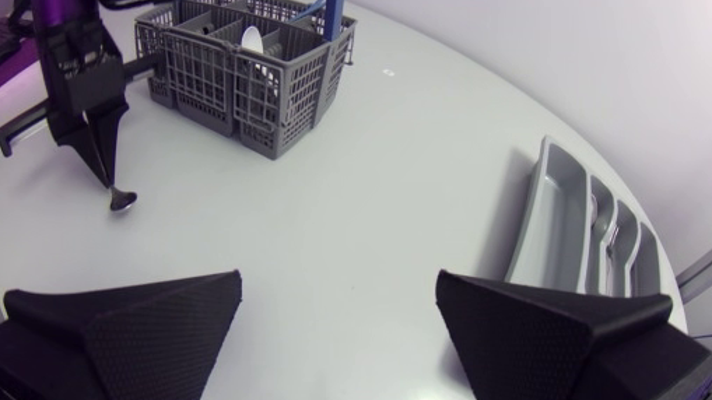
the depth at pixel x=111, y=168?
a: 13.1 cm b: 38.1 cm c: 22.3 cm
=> c: 22.3 cm
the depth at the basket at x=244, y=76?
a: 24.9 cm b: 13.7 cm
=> a: 24.9 cm
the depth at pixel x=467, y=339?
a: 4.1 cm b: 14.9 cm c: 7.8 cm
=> c: 7.8 cm
